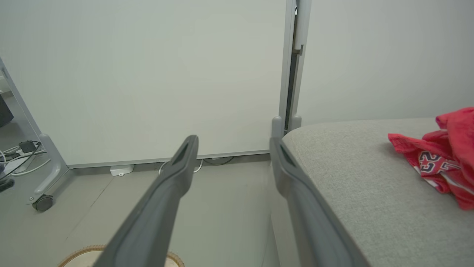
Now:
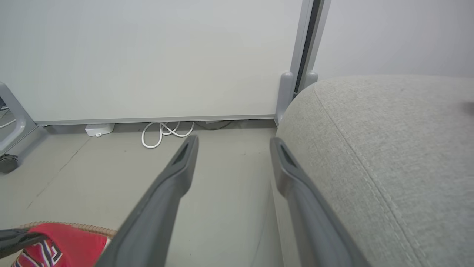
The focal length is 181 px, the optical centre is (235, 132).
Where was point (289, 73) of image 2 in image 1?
[278, 117]
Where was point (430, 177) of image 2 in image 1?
[345, 191]
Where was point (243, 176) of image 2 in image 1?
[247, 204]
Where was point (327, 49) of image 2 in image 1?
[306, 97]
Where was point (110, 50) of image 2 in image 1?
[138, 107]
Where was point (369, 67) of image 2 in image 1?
[341, 108]
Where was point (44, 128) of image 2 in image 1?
[72, 170]
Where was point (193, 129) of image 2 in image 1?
[202, 165]
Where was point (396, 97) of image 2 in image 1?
[338, 142]
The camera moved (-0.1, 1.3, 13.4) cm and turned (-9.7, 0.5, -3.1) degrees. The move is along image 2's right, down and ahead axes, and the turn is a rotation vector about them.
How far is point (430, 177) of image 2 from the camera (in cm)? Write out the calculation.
Match in image 1: (345, 191)
Lens distortion: too large to triangulate
Depth by eye: about 13.2 cm
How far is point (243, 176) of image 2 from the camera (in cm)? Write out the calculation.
Match in image 1: (247, 204)
Lens distortion: small
With the camera's turn undone = (247, 204) rotated by (9.7, -0.5, 3.1) degrees = (242, 171)
Shift in y = 171 - 176 = -5 px, too small to triangulate
Depth by eye: about 56.4 cm
